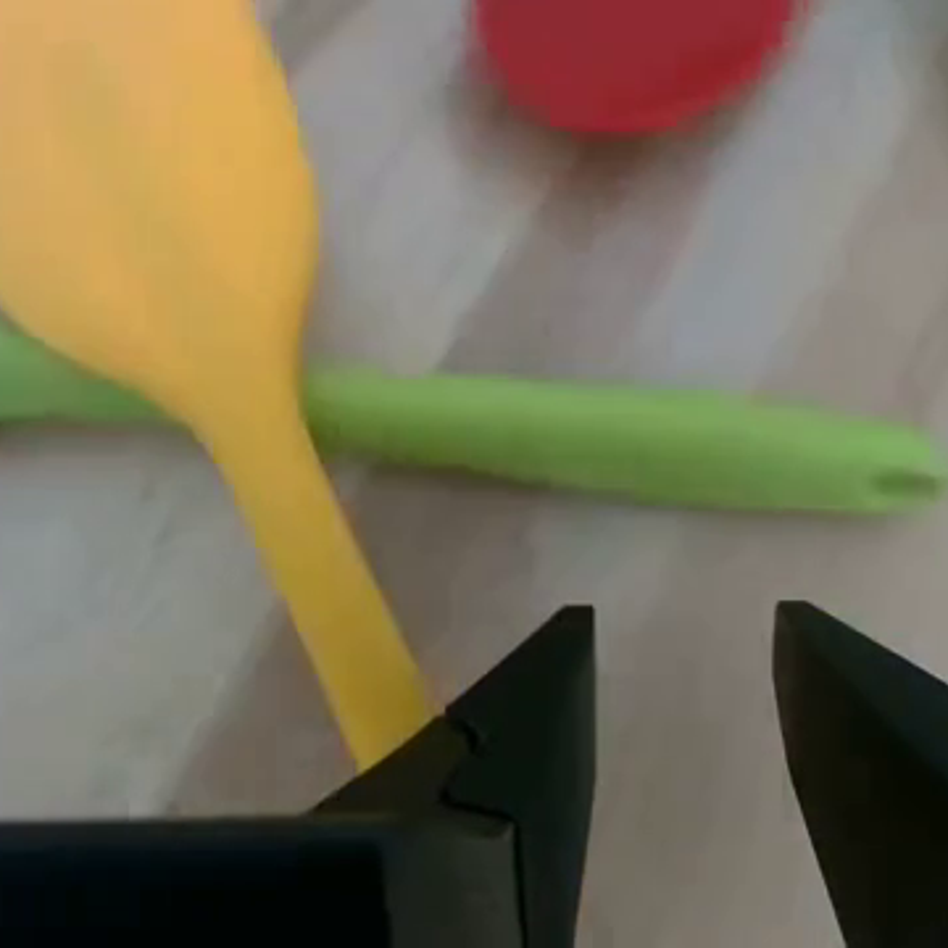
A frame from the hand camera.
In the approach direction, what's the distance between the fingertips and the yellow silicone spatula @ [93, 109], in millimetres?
Roughly 19 mm ahead of the tips.
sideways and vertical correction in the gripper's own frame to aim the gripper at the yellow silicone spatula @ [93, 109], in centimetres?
It's 7.4 cm to the left and 6.3 cm up in the gripper's frame.
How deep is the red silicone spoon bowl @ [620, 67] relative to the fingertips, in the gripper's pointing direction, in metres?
Roughly 0.043 m.
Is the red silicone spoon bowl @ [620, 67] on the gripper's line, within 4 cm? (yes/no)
No
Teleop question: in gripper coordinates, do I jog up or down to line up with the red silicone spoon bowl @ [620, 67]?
To aim directly at the red silicone spoon bowl @ [620, 67], the end effector must shift, in its own frame, up.
